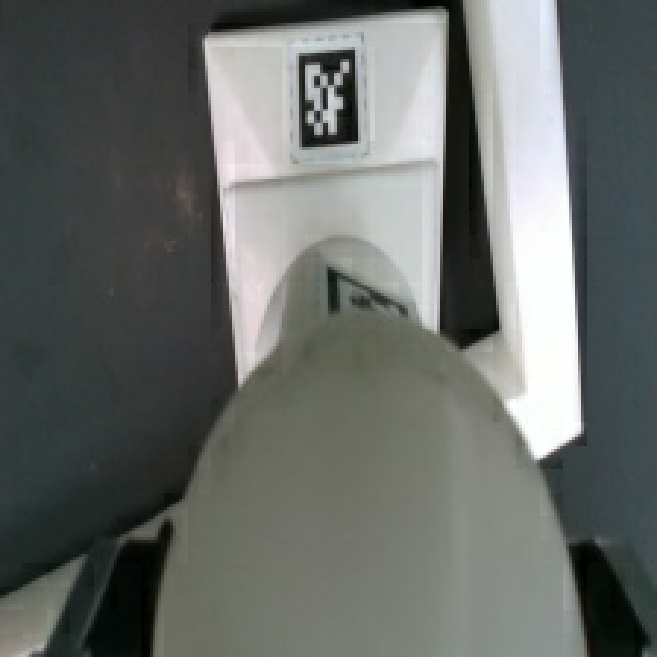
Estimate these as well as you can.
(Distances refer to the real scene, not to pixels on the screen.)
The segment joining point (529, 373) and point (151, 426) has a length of 6.4 inches.
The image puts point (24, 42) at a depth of 6.8 inches.
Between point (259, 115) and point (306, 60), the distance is 0.8 inches.
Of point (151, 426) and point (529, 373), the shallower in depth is point (529, 373).
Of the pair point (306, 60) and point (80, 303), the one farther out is point (80, 303).
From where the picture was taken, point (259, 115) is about 6.6 inches away.
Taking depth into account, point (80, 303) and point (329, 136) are 4.5 inches apart.
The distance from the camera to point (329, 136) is 6.6 inches.
